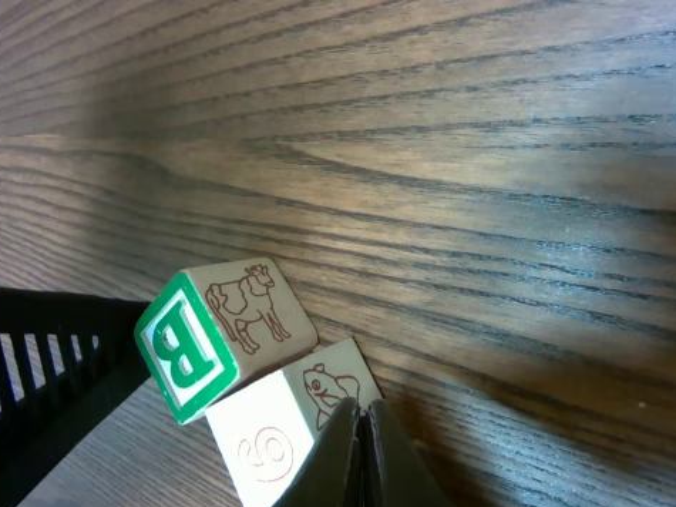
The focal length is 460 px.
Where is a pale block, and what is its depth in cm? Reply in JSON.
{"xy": [269, 419], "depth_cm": 9.9}
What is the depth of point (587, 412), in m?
0.09
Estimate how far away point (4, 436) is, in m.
0.10
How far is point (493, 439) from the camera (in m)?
0.10
